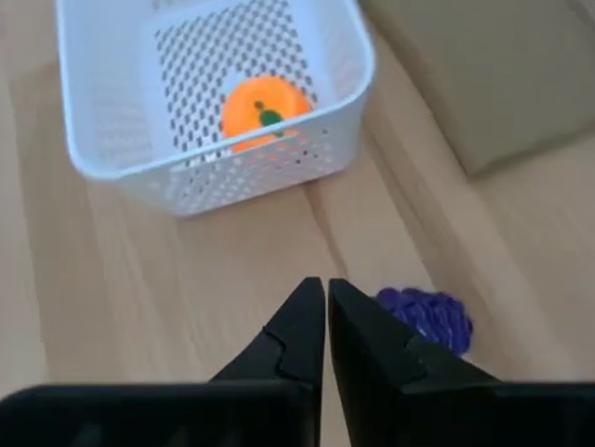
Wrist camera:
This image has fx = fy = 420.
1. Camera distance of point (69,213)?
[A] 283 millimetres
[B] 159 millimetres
[A] 283 millimetres
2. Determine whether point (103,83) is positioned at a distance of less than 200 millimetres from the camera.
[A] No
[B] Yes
[A] No
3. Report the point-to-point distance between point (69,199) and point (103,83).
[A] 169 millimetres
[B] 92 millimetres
[B] 92 millimetres
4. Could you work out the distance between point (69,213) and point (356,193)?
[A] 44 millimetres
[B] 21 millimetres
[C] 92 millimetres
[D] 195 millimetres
[D] 195 millimetres
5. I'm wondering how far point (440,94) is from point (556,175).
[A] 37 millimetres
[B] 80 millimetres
[B] 80 millimetres
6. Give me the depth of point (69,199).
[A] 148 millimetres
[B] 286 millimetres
[B] 286 millimetres
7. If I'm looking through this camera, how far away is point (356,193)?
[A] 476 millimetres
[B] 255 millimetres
[B] 255 millimetres
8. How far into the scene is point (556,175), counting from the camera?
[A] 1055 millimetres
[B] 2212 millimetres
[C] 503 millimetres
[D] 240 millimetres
[D] 240 millimetres
